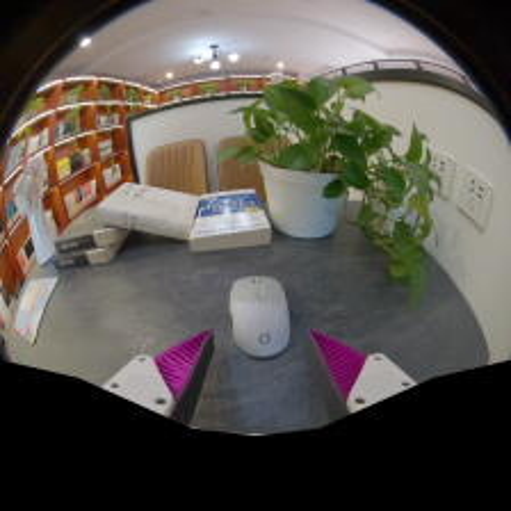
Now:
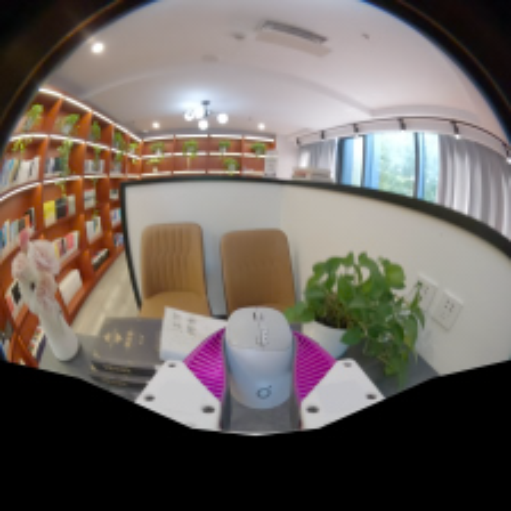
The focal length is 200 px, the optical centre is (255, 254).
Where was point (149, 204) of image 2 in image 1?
[154, 130]
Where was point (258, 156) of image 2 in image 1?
hidden
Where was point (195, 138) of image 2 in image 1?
[212, 80]
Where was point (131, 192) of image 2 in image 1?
[136, 125]
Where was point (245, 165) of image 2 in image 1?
hidden
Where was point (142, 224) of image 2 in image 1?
[147, 149]
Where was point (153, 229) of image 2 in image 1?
[157, 150]
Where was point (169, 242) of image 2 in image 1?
[173, 160]
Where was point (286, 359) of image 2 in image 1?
moved
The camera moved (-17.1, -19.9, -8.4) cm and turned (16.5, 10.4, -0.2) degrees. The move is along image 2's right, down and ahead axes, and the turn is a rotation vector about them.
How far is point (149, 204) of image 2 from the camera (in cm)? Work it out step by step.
Match in image 1: (154, 130)
Lens distortion: too large to triangulate
Depth by eye ≈ 115.5 cm
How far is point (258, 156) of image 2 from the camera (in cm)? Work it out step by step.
Match in image 1: hidden, so can't triangulate
Depth by eye ≈ 416.5 cm
